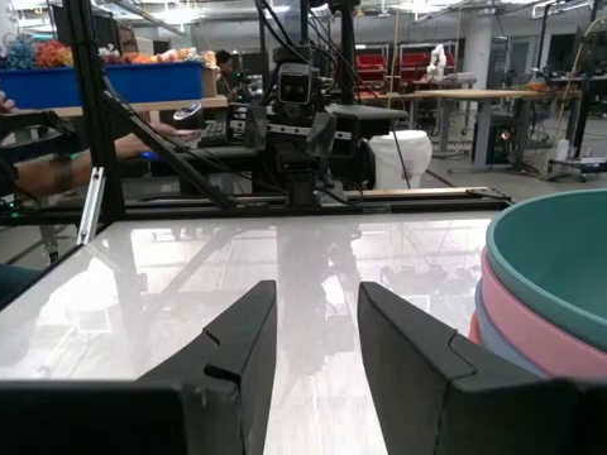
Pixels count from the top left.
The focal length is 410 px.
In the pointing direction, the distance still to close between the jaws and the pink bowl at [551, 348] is 34mm.
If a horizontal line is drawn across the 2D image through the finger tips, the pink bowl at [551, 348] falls below it.
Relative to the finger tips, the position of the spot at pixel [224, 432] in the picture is lower.
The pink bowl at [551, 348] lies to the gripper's right.
